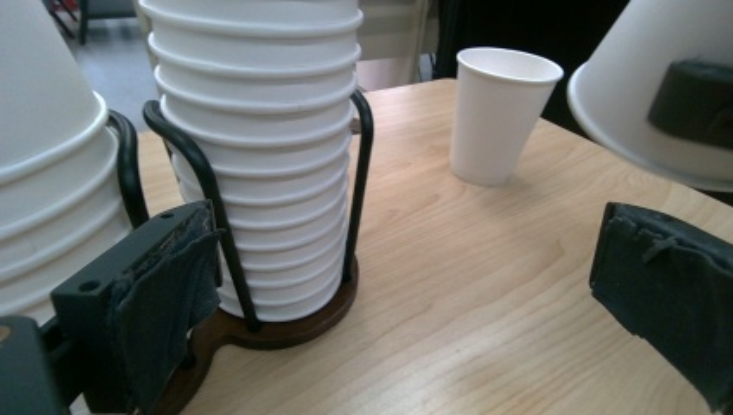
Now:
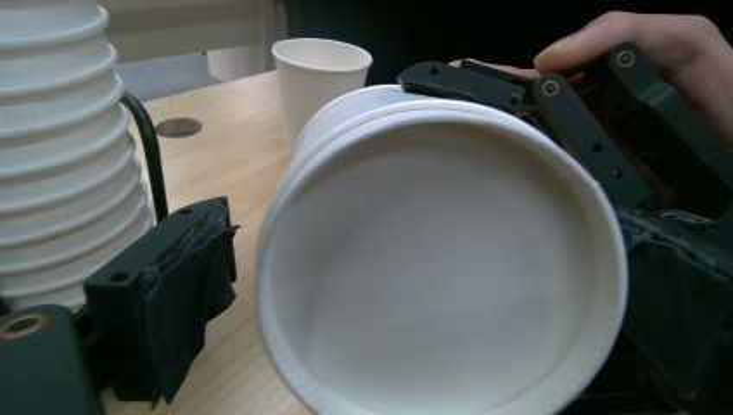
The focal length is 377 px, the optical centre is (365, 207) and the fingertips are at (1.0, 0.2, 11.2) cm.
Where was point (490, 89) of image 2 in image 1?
out of view
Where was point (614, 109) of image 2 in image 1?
out of view
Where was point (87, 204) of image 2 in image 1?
[314, 180]
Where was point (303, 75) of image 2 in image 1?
[488, 83]
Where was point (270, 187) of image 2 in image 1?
[432, 191]
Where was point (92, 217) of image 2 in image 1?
[315, 191]
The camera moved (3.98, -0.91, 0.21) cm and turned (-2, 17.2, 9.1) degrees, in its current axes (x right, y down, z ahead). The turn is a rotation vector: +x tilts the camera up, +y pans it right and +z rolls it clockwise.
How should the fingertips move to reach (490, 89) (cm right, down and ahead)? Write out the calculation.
In image 1: out of view, so can't triangulate
Estimated depth ≈ 11.7 cm
Right of the camera = (x - centre x) × depth / focal length = (490 - 365) × 11.7 / 377 = 3.9 cm
Down from the camera = (y - centre y) × depth / focal length = (89 - 207) × 11.7 / 377 = -3.7 cm
From the fingertips = (right, down, depth) - fingertips = (3.9, -3.7, 11.7) - (1.0, 0.2, 11.2) = (2.9, -3.9, 0.5) cm
Between the fingers? no
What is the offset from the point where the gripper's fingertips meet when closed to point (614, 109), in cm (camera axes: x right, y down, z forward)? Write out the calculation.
In image 1: out of view, so can't triangulate
Estimated depth ≈ 11.7 cm
Right of the camera = (x - centre x) × depth / focal length = (614 - 365) × 11.7 / 377 = 7.7 cm
Down from the camera = (y - centre y) × depth / focal length = (109 - 207) × 11.7 / 377 = -3.0 cm
From the fingertips = (right, down, depth) - fingertips = (7.7, -3.0, 11.7) - (1.0, 0.2, 11.2) = (6.7, -3.2, 0.5) cm
Between the fingers? no
